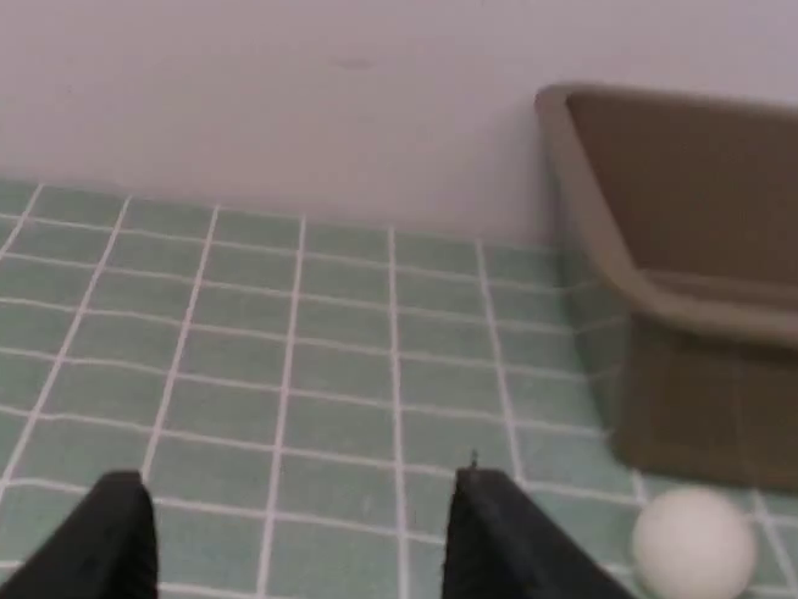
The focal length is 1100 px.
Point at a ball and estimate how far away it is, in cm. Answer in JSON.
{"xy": [694, 538], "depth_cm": 36.2}
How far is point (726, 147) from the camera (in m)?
0.520
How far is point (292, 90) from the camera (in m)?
0.548
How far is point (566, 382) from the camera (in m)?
0.491
